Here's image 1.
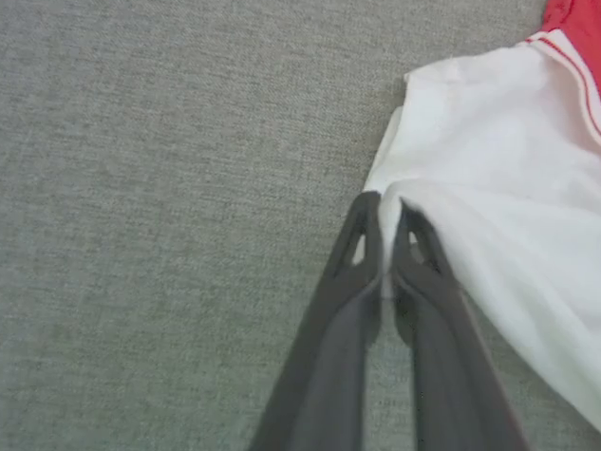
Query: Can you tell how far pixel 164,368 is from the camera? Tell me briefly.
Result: The camera is 0.129 m from pixel 164,368.
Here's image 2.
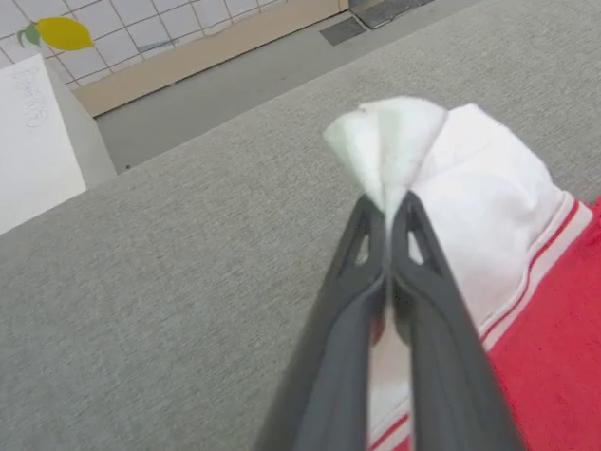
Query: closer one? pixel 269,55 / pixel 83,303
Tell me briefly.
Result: Should be pixel 83,303.
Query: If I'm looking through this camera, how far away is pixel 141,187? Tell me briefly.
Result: About 0.256 m.
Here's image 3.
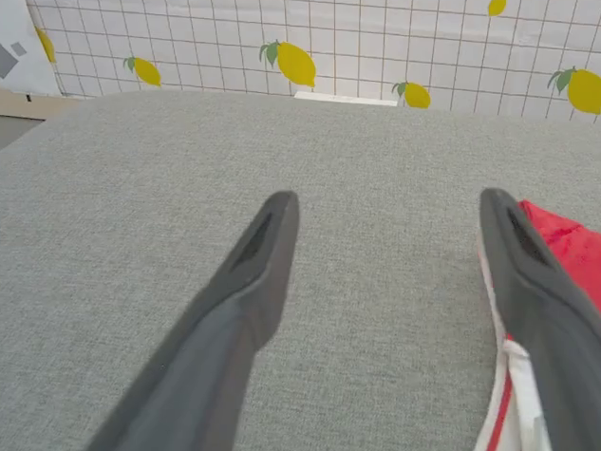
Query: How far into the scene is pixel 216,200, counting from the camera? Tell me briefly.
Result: Its depth is about 0.316 m.
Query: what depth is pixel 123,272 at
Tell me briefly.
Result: About 0.274 m from the camera.
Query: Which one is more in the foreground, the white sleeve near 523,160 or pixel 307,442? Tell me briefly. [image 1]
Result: Pixel 307,442 sits closer.
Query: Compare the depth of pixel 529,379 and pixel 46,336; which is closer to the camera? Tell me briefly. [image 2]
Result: The nearer one is pixel 529,379.
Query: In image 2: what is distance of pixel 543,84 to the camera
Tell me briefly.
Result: Its depth is about 0.243 m.
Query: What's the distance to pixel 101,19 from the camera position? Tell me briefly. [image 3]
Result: The depth is 0.980 m.
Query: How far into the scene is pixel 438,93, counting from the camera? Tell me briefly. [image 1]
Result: I'd estimate 0.144 m.
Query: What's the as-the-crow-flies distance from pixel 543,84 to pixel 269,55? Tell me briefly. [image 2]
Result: roughly 0.645 m
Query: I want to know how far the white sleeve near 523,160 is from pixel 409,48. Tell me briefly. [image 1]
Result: Just about 0.057 m.
